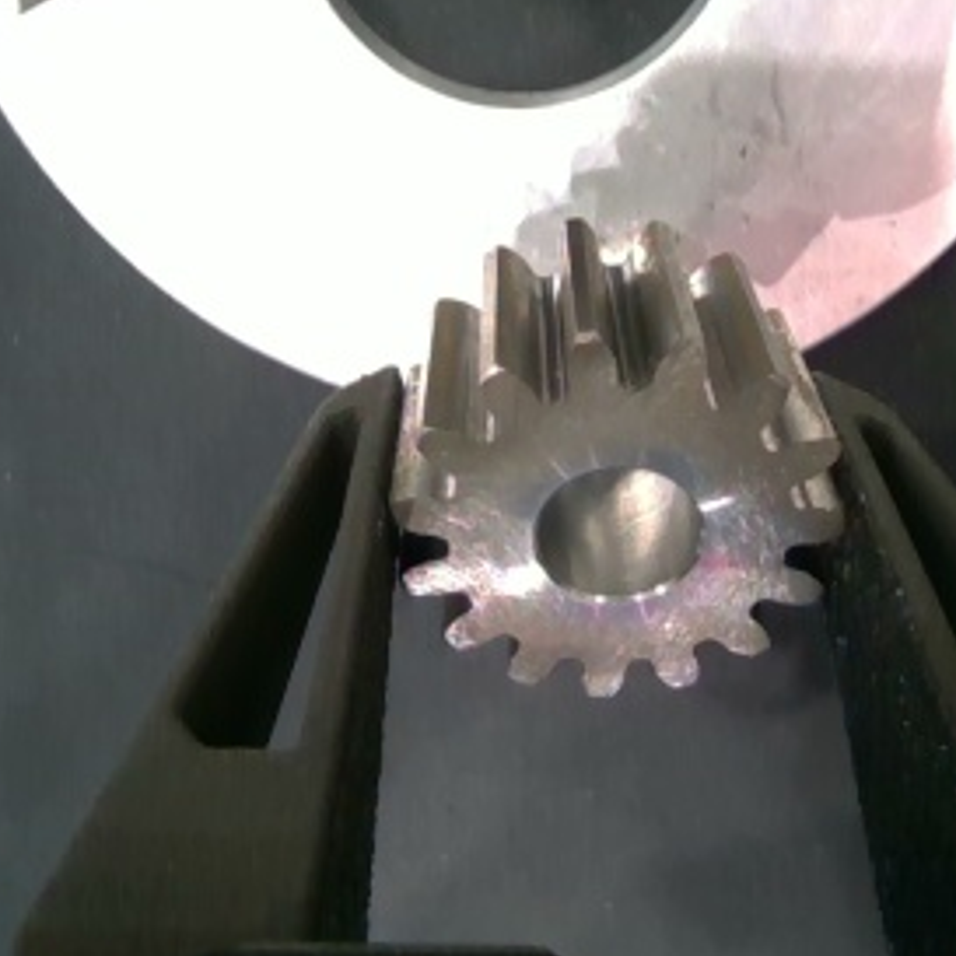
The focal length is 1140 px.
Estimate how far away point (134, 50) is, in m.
0.14
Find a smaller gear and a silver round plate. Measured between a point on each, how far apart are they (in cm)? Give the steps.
Smaller gear: at (607, 502), depth ~ 11.1 cm
Silver round plate: at (891, 152), depth ~ 14.0 cm
Gap in the image plane ~ 5.6 cm
Depth gap = 14.0 - 11.1 = 2.9 cm
Distance = sqrt(gap in the image plane**2 + depth gap**2) = sqrt(5.6**2 + 2.9**2) = 6.3 cm
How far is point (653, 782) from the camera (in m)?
0.21
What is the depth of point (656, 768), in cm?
20.8
